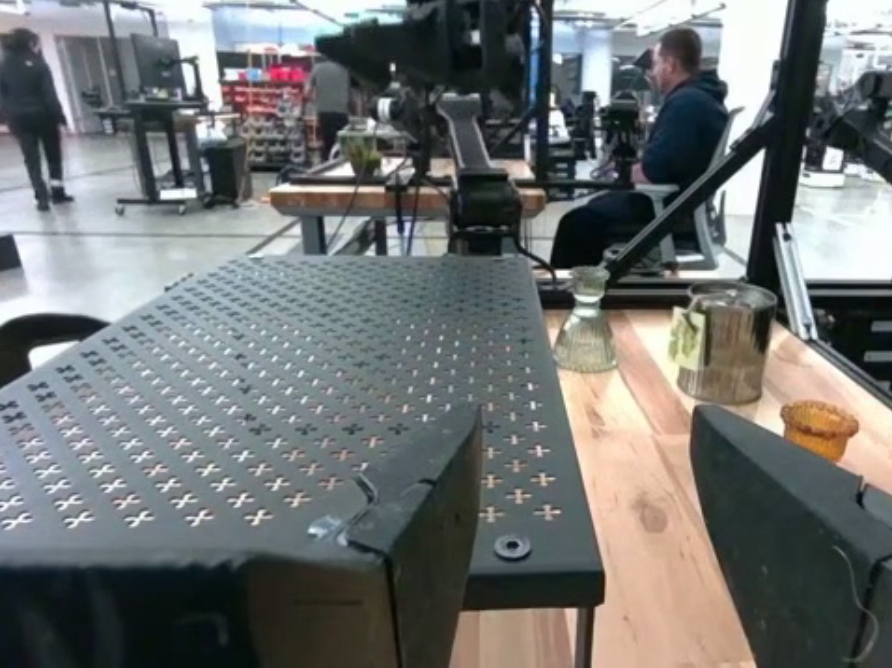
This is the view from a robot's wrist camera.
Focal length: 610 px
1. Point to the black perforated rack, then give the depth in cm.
column 269, row 426, 20.4 cm
